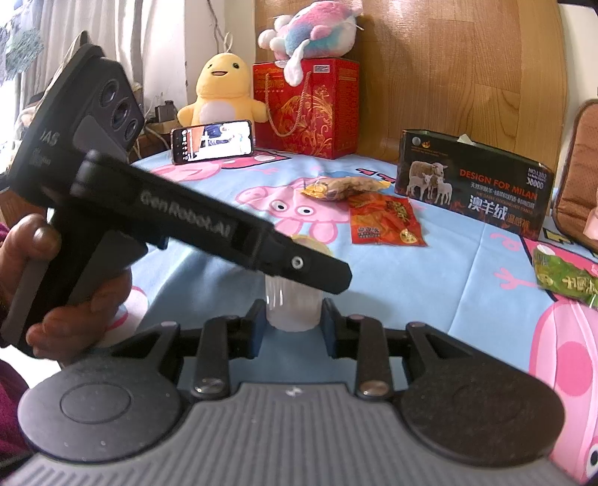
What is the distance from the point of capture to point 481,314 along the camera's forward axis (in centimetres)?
14.8

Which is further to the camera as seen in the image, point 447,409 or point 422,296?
point 422,296

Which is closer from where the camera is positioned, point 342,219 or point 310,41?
point 342,219

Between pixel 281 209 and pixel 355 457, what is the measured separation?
26.3 centimetres

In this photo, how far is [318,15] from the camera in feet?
1.214

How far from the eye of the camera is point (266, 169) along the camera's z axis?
1.359ft

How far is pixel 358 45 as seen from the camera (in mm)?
457

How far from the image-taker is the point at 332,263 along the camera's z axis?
0.125 metres

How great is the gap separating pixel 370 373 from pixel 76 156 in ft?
0.427

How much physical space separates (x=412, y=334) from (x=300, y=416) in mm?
49

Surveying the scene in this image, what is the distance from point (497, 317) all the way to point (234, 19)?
0.917 m

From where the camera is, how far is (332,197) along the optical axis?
0.913 ft

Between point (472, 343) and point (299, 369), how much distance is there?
0.102 metres

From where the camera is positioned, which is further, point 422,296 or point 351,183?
point 351,183

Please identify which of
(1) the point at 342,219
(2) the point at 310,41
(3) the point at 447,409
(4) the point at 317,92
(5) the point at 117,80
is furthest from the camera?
(4) the point at 317,92

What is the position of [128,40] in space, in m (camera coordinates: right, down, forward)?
(-0.658, -0.808, 0.764)

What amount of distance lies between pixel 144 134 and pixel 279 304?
0.796 meters

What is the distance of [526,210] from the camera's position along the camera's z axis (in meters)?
0.224

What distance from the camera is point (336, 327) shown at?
0.096 meters

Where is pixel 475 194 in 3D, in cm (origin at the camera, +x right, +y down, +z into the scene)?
(20.7, -5.2, 26.3)

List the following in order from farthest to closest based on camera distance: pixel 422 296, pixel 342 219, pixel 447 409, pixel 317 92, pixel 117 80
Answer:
pixel 317 92, pixel 342 219, pixel 422 296, pixel 117 80, pixel 447 409

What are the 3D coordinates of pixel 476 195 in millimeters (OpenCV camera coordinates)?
(209, -51, 262)

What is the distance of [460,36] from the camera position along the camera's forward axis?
1.027 feet
